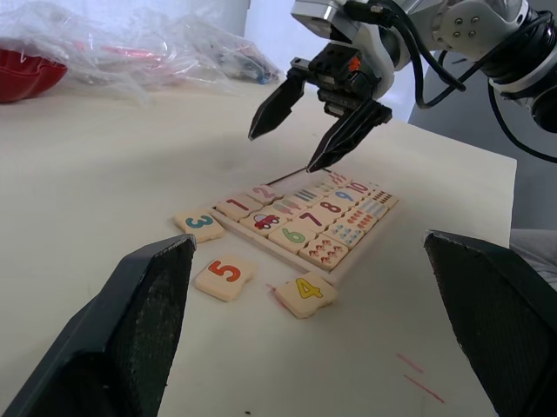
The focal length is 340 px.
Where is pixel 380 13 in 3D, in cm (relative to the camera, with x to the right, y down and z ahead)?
(8.0, -15.1, 26.2)

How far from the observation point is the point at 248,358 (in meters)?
0.171

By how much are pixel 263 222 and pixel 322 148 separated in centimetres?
8.3

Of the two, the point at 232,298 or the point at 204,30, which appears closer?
the point at 232,298

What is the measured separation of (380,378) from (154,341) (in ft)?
0.481

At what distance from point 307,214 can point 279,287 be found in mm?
104

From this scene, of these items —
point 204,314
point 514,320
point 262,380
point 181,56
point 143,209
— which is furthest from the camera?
point 181,56

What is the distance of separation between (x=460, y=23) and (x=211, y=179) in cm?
25.9

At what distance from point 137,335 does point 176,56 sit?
0.616 metres

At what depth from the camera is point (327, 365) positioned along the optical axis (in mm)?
178

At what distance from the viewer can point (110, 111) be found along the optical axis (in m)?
0.435

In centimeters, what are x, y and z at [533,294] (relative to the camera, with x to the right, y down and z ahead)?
(4.8, 1.6, 6.3)

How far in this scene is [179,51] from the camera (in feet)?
2.024

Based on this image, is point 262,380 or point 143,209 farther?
point 143,209

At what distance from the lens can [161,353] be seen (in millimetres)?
74

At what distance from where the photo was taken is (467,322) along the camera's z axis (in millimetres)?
81

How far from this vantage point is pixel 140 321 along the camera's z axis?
0.064 m

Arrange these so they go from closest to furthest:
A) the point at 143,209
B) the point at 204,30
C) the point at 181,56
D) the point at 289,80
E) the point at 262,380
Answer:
the point at 262,380, the point at 143,209, the point at 289,80, the point at 181,56, the point at 204,30

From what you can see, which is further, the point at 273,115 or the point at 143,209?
the point at 273,115

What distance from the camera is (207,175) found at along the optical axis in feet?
1.107

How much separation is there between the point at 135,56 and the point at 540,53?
0.500m

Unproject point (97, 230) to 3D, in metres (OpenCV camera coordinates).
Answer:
(-0.121, 0.015, 0.230)

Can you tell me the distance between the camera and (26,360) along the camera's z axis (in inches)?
5.76
